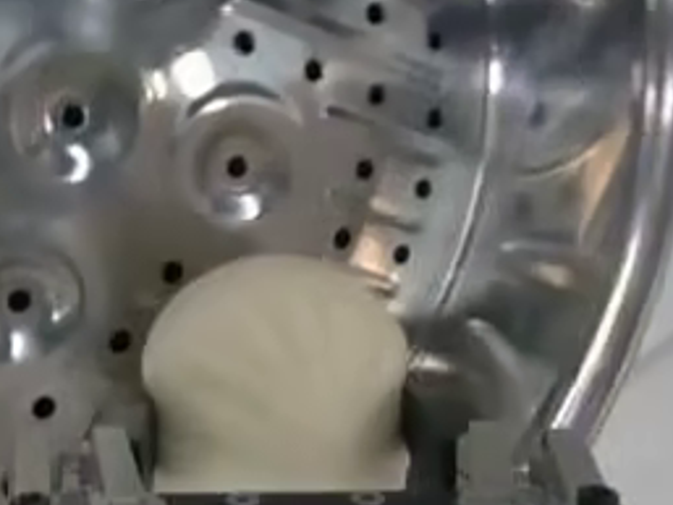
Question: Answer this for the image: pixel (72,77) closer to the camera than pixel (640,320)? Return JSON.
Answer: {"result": true}

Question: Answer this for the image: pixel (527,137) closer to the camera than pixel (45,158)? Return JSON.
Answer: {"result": false}

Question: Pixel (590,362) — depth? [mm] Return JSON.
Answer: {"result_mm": 268}

